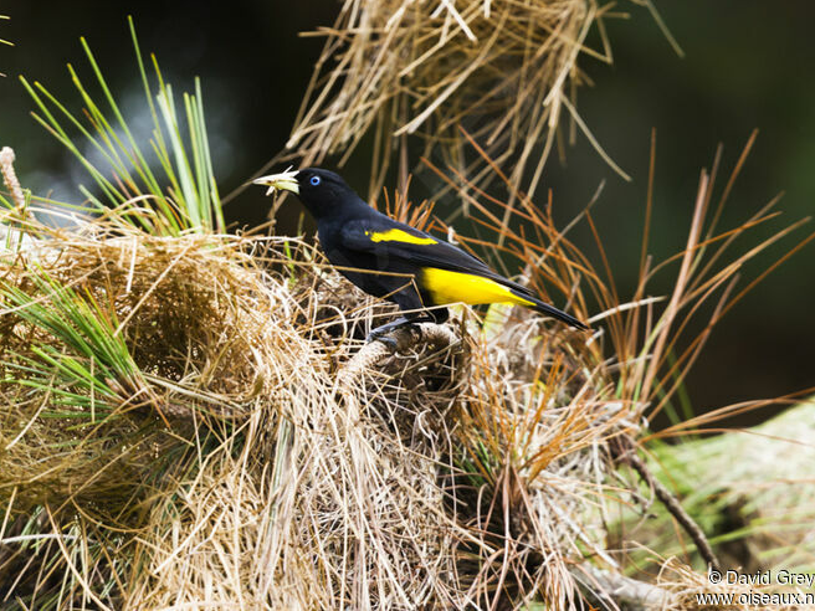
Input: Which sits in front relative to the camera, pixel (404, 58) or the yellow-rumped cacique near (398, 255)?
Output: the yellow-rumped cacique near (398, 255)
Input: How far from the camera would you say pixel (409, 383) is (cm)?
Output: ~83.2cm
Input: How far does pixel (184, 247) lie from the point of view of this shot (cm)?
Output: ~69.5cm
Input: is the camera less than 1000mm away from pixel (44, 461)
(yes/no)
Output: yes
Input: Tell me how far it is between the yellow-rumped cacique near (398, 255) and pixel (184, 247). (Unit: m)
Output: ~0.265m
